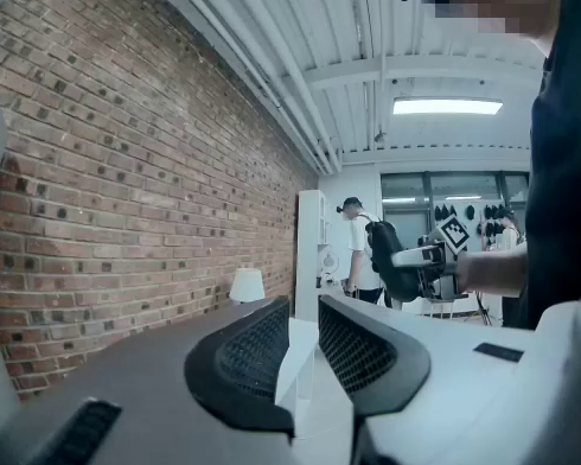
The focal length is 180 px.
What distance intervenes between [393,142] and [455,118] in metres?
1.148

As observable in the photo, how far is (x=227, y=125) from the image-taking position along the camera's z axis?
1.090m

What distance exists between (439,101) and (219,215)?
221.5cm

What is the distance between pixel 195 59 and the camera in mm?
729

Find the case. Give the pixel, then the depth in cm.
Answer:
[387,258], 31.8 cm

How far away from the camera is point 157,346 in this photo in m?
0.059

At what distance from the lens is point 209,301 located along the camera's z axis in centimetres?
104.7

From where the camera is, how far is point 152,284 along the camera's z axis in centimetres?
72.1

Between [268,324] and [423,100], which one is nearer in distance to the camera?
[268,324]

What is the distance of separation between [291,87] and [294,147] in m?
0.870

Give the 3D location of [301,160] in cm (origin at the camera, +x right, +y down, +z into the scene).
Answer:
(16.4, -107.6, 253.1)

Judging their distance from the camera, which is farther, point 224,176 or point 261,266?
point 261,266

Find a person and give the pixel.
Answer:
(353, 246)

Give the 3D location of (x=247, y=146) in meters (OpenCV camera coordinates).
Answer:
(-0.361, -0.692, 1.330)

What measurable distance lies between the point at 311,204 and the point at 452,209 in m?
2.928

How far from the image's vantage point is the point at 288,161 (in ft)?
6.824

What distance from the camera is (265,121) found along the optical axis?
5.041 feet

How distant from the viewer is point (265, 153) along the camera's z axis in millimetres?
1581
